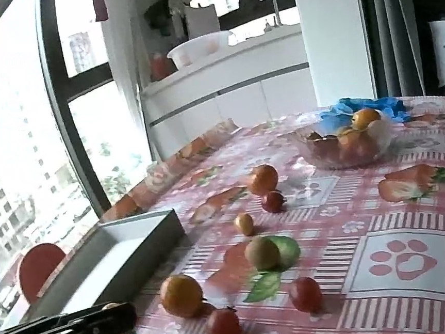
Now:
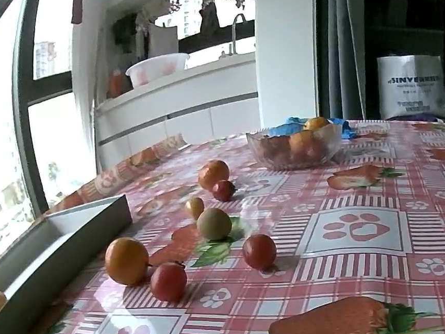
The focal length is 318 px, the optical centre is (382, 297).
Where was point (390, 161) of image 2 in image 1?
[444, 158]
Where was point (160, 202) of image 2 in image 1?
[212, 207]
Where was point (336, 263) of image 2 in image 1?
[379, 308]
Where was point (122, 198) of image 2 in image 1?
[173, 212]
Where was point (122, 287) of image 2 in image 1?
[180, 319]
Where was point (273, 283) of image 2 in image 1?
[319, 329]
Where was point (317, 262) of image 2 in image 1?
[362, 305]
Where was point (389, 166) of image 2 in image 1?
[443, 165]
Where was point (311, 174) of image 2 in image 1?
[362, 176]
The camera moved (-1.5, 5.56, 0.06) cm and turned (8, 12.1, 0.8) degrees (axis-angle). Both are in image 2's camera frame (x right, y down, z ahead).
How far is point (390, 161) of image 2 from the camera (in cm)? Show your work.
Match in image 1: (444, 158)
Lens distortion: too large to triangulate
Depth by eye: about 37.8 cm
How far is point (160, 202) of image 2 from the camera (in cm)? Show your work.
Match in image 1: (212, 207)
Lens distortion: too large to triangulate
Depth by eye: about 32.2 cm
